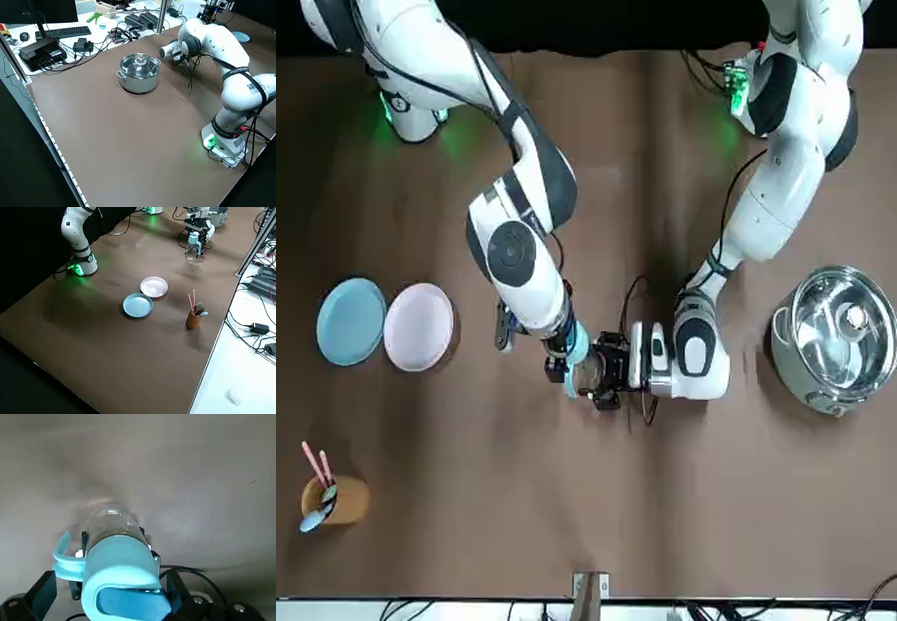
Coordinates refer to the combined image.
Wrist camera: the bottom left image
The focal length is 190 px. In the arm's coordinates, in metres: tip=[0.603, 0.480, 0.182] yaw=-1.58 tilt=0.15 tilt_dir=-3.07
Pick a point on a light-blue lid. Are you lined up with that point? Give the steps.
Light-blue lid: at (119, 578)
Where the gripper would land: (112, 571)
Error right in the picture ≈ 0.006 m
Error up in the picture ≈ 0.011 m, ignoring height (the point only appears below the landing spot because of the viewpoint)
Picture right, in the arm's axes = (cos(yaw), sin(yaw)) = (cos(-1.58), sin(-1.58)) = (-0.009, -1.000)
Picture up, in the arm's axes = (-sin(yaw), cos(yaw)) = (1.000, -0.009)
Move = error right * picture right + error up * picture up = 0.006 * (-0.009, -1.000) + 0.011 * (1.000, -0.009) = (0.011, -0.006) m
Goal = tip + move = (0.603, 0.480) + (0.011, -0.006) = (0.614, 0.474) m
Distance to move = sqrt(0.011^2 + (-0.006)^2) = 0.013 m
Lined up (within 0.02 m)? 0.013 < 0.02, so yes
